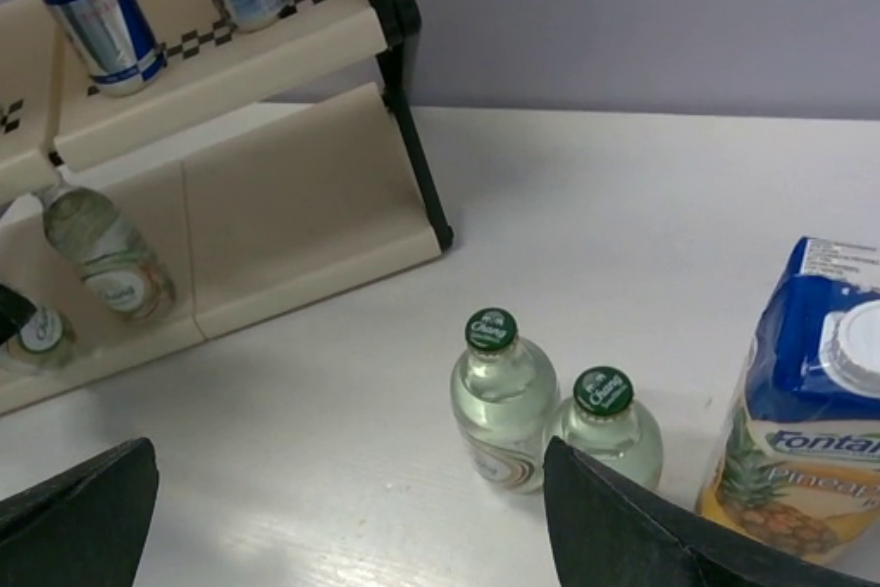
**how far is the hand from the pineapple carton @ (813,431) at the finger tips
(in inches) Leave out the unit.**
8.0

